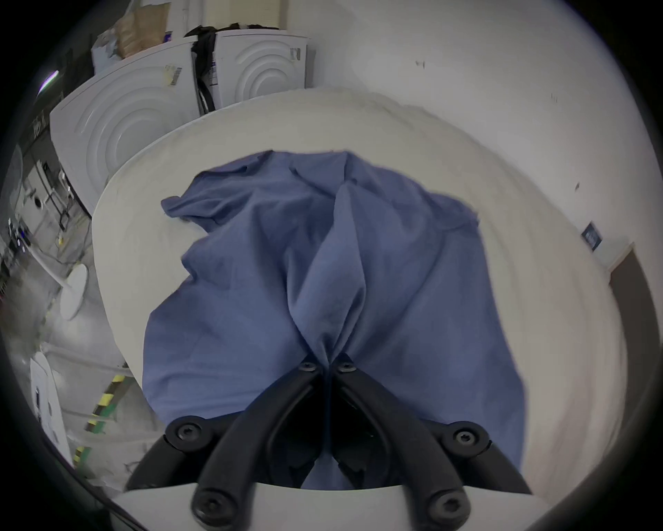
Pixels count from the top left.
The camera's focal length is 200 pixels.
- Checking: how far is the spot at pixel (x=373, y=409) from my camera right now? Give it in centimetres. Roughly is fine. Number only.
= 6
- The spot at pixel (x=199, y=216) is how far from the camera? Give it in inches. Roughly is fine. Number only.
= 7
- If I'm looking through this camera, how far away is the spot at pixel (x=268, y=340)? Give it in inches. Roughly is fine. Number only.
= 5
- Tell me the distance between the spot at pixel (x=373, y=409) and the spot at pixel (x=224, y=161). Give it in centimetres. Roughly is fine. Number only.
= 32
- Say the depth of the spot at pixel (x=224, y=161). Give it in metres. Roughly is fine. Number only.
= 0.24
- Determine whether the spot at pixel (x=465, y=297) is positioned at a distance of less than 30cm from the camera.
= yes
